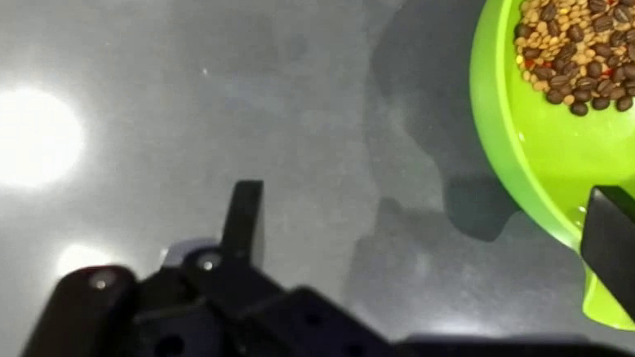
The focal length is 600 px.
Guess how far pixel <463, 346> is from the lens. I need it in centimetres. 9.8cm
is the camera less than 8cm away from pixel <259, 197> no
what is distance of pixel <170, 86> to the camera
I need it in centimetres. 32.0cm
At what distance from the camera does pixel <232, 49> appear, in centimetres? 32.4cm
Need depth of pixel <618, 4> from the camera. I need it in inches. 12.7in
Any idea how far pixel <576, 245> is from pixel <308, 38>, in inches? 6.8in
